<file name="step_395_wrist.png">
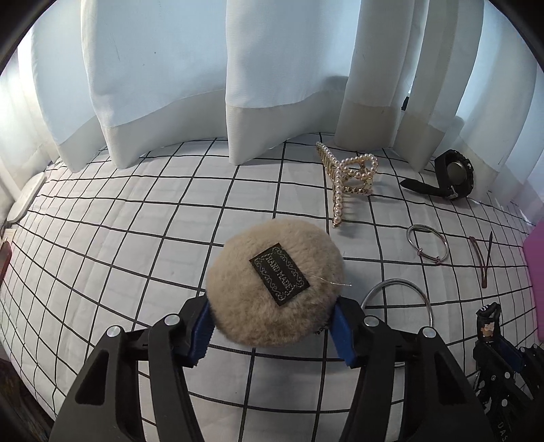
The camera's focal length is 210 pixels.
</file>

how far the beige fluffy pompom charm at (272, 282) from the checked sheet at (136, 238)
151 millimeters
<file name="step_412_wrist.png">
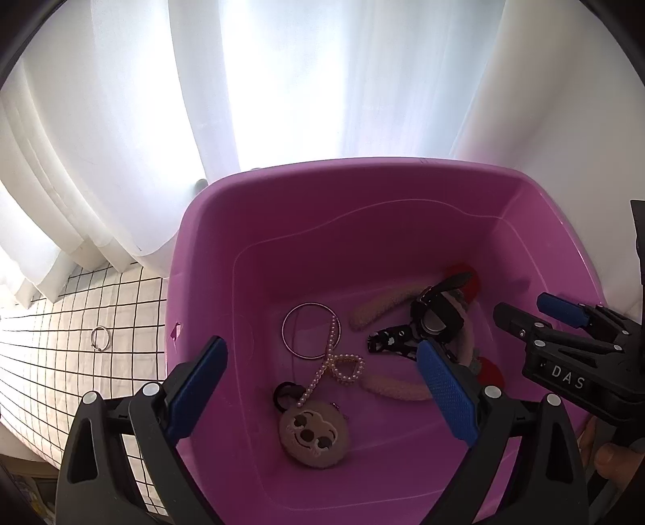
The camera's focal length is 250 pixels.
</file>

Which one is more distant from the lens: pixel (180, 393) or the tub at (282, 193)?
The tub at (282, 193)
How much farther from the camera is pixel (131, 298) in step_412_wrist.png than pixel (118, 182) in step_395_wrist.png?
88 millimeters
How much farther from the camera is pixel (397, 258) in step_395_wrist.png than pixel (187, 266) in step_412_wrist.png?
34 millimeters
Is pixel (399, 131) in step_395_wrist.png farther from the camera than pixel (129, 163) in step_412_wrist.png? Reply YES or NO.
YES
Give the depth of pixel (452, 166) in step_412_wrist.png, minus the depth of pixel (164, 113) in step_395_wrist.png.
-27 millimeters
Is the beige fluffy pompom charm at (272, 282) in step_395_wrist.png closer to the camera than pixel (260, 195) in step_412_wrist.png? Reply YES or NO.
YES
